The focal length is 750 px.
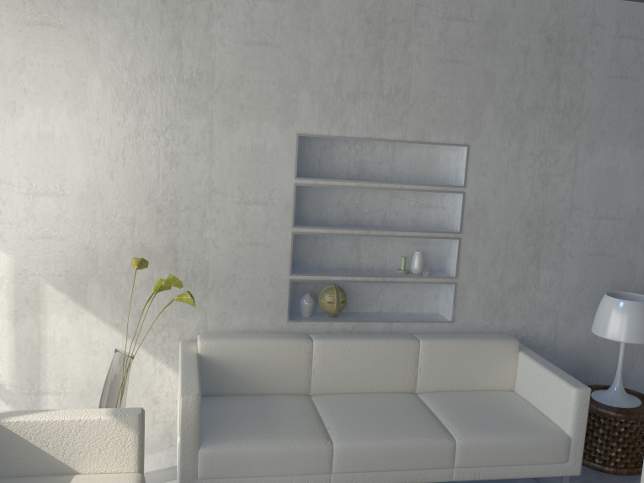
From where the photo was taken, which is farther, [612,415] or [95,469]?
[612,415]

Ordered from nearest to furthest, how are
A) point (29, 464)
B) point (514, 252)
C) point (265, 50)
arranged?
point (29, 464) → point (265, 50) → point (514, 252)

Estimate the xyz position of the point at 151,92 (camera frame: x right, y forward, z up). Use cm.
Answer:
(-82, 366, 72)

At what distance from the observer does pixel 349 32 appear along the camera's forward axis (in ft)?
12.4

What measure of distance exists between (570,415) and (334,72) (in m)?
2.03

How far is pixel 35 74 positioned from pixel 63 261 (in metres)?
0.89

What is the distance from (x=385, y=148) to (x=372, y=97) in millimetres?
371

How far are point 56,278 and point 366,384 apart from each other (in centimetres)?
163

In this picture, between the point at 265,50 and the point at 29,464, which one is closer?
the point at 29,464

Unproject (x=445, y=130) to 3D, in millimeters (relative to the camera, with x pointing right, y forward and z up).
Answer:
(657, 3953, 591)

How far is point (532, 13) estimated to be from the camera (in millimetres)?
3942

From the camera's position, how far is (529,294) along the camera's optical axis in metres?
4.19

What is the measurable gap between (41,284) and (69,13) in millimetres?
1292

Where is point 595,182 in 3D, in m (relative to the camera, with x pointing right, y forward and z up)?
(1.55, 4.16, 0.34)

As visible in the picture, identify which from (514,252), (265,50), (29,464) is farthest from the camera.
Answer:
(514,252)

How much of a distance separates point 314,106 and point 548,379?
5.93 feet

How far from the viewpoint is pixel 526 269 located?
417 cm

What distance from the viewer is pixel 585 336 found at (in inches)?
170

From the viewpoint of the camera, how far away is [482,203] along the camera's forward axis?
4.06 metres

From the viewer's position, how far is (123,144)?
3673 mm

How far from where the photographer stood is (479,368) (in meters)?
3.94

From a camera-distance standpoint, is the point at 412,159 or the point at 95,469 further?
the point at 412,159

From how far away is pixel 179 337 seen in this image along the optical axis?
3868 mm
